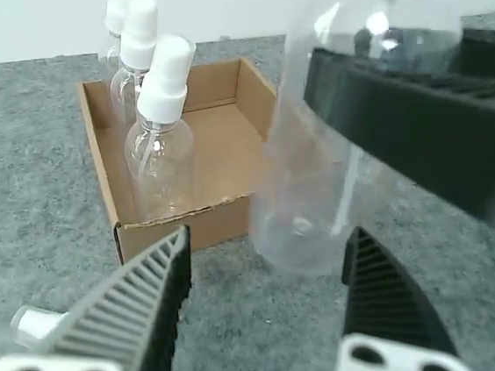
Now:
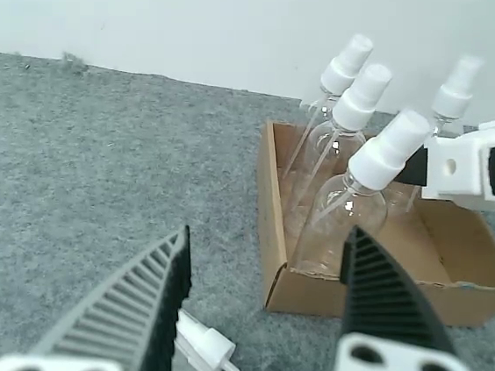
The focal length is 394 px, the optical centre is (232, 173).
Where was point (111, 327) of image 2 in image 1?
on the gripper
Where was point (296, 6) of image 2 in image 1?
out of view
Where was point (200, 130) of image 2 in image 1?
[16, 113]
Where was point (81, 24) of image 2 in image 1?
out of view
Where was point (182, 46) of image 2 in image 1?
out of view
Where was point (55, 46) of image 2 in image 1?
out of view
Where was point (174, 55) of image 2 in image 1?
out of view
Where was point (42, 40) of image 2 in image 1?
out of view
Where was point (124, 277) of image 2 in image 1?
on the gripper
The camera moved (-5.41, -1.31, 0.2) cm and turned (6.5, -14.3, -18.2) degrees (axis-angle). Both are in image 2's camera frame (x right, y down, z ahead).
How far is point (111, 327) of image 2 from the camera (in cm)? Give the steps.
Match in image 1: it moves with the camera, so can't triangulate
Depth by eye ≈ 8.5 cm
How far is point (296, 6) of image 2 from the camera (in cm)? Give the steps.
Match in image 1: out of view, so can't triangulate
Depth by eye ≈ 49.6 cm
